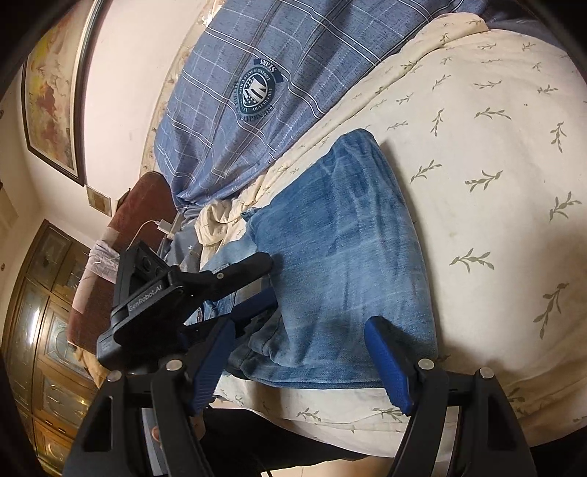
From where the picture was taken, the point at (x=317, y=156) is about 30.6 centimetres away.
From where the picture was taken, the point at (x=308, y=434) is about 15.2 centimetres away.
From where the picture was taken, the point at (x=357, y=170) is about 14.9 centimetres away.
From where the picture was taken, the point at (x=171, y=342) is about 16.6 centimetres away.
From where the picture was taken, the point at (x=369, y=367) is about 10.7 centimetres away.
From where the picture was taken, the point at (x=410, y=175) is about 14.2 centimetres away.
